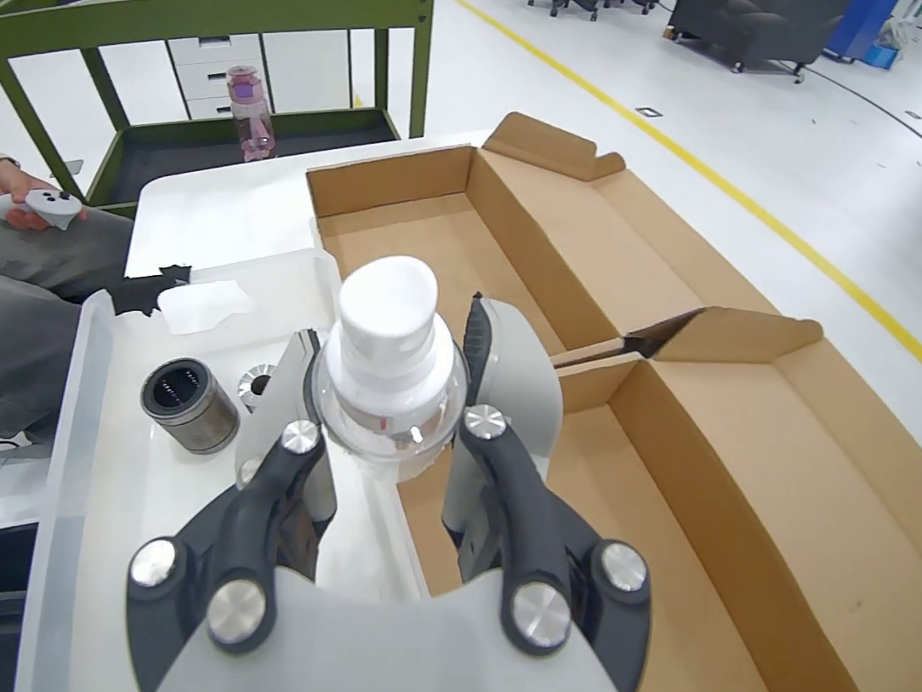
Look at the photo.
[request] What length does the dark cylindrical bearing have, in cm? Tell me briefly.
[reply] Probably 8.1 cm.
[request] The green cart is how far from the camera, in cm? Answer in a sentence.
[reply] The camera is 54.4 cm from the green cart.
